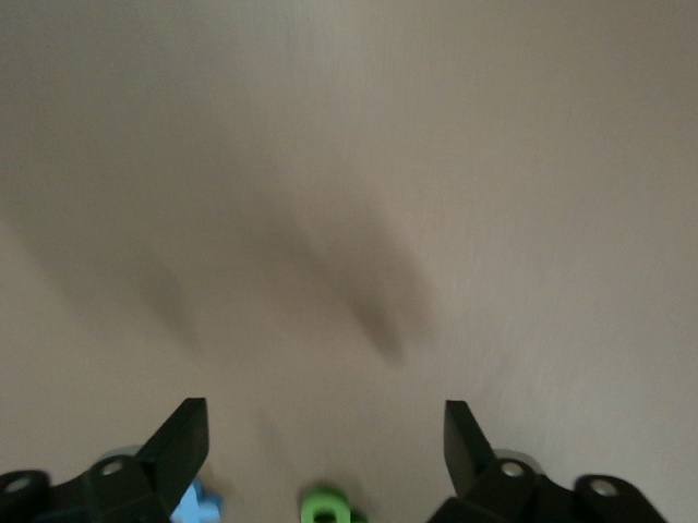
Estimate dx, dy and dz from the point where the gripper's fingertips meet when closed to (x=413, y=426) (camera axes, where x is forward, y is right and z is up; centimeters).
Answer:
(3.4, 3.9, -1.3)

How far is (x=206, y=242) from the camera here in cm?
18.5

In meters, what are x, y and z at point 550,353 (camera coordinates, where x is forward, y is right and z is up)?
(0.190, 0.090, -0.040)

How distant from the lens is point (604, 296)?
0.608 ft

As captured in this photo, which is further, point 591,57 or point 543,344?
point 543,344

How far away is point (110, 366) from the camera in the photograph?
196 millimetres

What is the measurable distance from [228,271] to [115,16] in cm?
11.3

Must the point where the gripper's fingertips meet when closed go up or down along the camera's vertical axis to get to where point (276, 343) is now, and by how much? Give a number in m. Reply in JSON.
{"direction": "up", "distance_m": 0.027}

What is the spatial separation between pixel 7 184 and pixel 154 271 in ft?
0.238

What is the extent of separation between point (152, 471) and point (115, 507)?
3.0 centimetres

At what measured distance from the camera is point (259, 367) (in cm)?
19.4

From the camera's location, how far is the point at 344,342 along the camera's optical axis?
191 millimetres

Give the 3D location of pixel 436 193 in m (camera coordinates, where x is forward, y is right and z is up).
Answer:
(0.179, 0.036, 0.031)

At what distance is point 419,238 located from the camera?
182mm

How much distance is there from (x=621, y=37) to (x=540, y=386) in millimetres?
150

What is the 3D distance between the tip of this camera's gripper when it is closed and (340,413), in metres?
0.034

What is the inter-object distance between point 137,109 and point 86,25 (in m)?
0.037

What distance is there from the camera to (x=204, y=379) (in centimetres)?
19.6

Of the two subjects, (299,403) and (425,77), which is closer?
(425,77)

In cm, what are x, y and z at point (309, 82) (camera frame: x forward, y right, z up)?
(17.2, -1.8, 7.5)

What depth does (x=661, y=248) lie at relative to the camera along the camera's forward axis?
18.1 cm

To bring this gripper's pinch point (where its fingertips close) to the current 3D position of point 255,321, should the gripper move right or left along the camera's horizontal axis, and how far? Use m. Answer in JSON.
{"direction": "left", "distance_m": 0.033}

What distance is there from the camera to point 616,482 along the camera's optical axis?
0.097 m

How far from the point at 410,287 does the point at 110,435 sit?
0.160 meters
